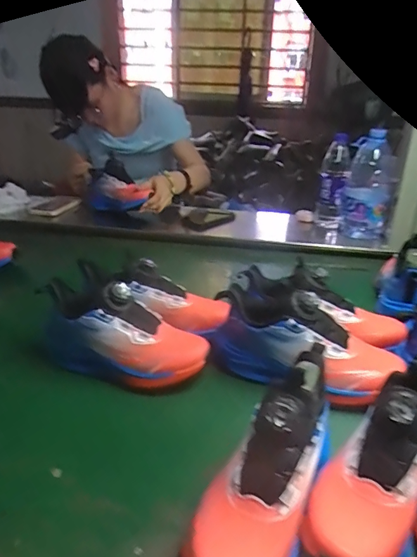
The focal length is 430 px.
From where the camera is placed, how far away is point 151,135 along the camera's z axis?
1388 mm

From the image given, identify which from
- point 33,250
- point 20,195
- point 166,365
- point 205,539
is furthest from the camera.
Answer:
point 20,195

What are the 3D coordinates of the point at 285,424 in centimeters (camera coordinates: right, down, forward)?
(6.4, 12.1, 35.9)

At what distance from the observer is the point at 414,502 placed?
36.8cm

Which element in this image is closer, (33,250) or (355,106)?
(33,250)

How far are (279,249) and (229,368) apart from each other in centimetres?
50.7

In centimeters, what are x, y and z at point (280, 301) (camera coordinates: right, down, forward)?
(9.5, 3.1, 57.3)

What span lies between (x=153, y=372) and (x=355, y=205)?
0.707m

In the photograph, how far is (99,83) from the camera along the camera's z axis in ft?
4.127

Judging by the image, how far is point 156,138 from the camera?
4.626ft

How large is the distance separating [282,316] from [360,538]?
26.1 centimetres

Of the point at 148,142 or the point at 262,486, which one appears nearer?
the point at 262,486

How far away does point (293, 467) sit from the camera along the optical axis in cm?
36.1

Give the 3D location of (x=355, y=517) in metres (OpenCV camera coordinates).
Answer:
(0.120, 0.195, 0.352)

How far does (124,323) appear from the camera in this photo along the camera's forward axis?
56.5cm

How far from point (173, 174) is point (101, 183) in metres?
0.196

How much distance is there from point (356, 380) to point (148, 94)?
3.744 feet

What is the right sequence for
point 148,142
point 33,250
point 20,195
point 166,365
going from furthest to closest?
point 148,142, point 20,195, point 33,250, point 166,365

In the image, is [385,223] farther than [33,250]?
Yes

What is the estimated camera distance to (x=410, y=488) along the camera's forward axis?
1.194 ft

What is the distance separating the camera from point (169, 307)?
63.3cm

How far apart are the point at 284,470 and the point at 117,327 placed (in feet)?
0.939

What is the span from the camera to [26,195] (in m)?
1.223
